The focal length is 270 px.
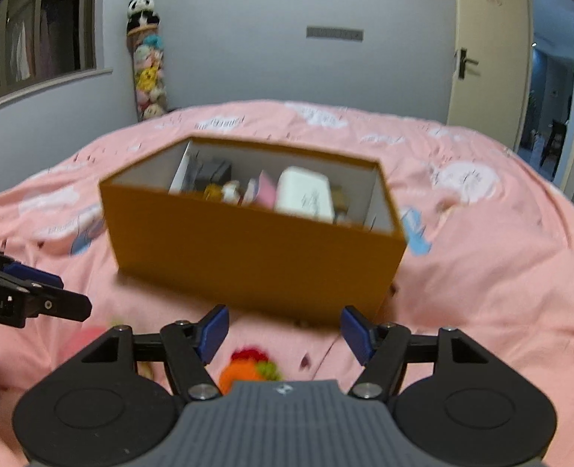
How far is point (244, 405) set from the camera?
1.95 inches

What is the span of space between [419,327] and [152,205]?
0.903ft

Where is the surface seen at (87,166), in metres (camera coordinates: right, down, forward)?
(-0.490, -0.171, 0.547)

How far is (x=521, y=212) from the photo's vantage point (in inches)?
14.46

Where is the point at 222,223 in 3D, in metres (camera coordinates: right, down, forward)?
(-0.053, -0.008, 0.224)

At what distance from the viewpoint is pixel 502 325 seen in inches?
6.93

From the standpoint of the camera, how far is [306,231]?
212mm

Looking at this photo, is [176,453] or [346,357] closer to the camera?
[176,453]

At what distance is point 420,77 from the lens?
175.5 cm

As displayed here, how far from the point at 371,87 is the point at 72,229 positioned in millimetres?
2157

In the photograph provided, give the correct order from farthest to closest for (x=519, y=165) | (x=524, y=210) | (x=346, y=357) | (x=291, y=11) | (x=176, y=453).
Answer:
(x=291, y=11), (x=519, y=165), (x=524, y=210), (x=346, y=357), (x=176, y=453)

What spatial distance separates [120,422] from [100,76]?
2.262m

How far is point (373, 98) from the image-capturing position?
1932mm

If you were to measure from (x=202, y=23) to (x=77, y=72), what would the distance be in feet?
3.429

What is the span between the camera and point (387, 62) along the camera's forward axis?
1754 millimetres

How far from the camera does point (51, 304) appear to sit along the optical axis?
0.397ft

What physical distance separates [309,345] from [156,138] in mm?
775

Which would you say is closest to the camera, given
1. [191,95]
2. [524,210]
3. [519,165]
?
[524,210]

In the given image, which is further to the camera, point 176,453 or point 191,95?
point 191,95

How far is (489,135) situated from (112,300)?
2.625 m

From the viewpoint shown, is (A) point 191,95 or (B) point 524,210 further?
(A) point 191,95

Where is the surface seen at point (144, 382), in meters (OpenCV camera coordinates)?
(-0.034, 0.035, 0.053)

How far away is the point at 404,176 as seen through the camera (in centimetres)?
43.6
